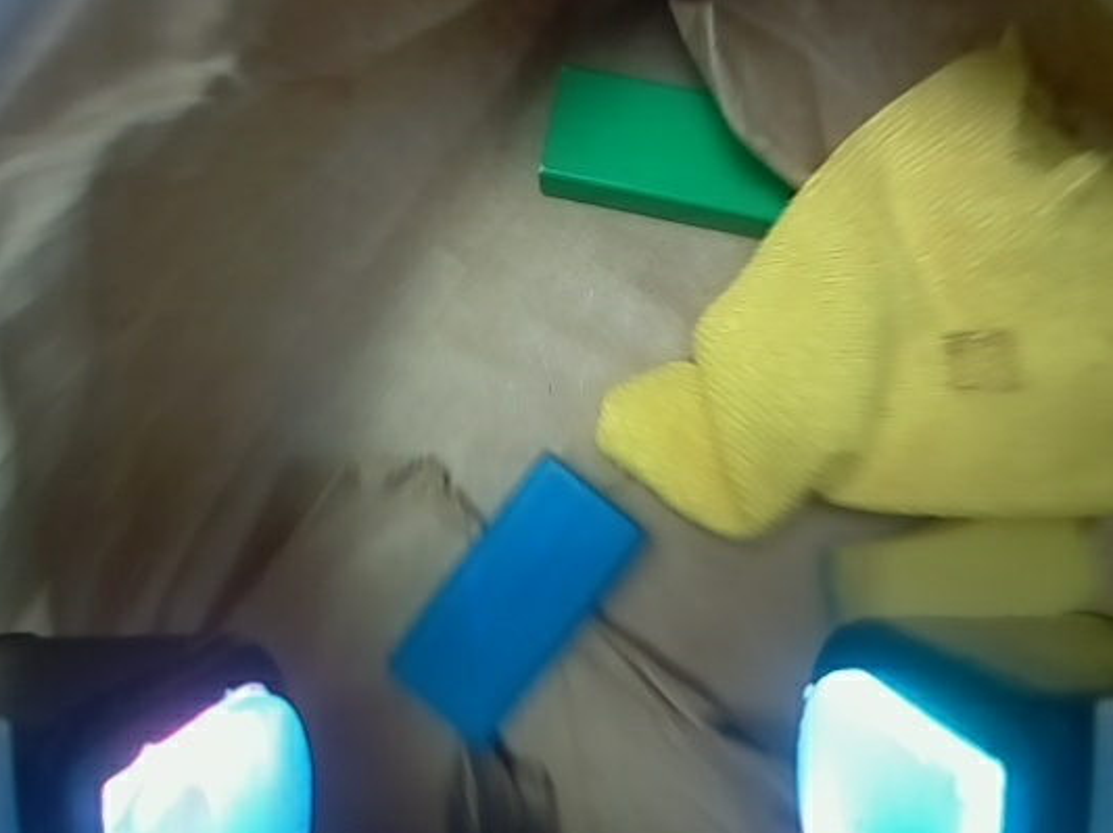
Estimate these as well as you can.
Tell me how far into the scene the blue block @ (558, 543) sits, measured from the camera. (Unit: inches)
6.1 inches
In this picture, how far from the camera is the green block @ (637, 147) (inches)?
6.6 inches
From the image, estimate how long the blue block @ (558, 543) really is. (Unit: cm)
6.2 centimeters
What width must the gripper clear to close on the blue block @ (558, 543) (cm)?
3.0 centimeters
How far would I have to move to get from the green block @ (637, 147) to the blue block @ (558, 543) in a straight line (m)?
0.098 meters
